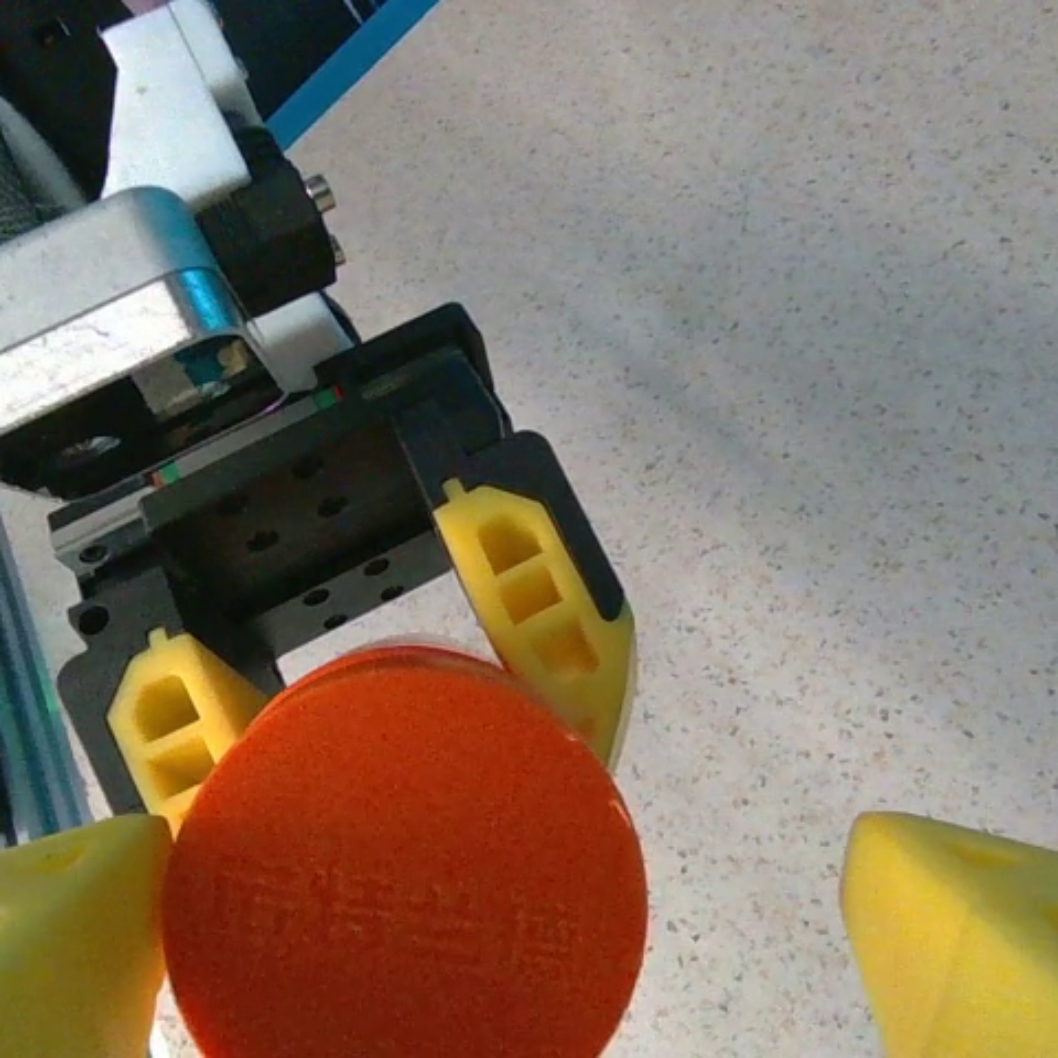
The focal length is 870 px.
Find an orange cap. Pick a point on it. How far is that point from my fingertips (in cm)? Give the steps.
Where the fingertips would meet: pixel (509, 858), depth: about 9.3 cm
Orange cap: pixel (408, 871), depth: about 8.6 cm
Ahead = object depth - fingertip depth = 8.6 - 9.3 = -0.7 cm
Right of the fingertips: about -1.0 cm
Down from the fingertips: about -0.1 cm
Straight-line distance = sqrt(ahead^2 + right^2 + down^2) = sqrt((-0.7)^2 + (-1.0)^2 + (-0.1)^2) = 1.2 cm
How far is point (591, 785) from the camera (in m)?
0.090
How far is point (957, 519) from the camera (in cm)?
34.2
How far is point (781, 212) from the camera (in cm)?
44.4
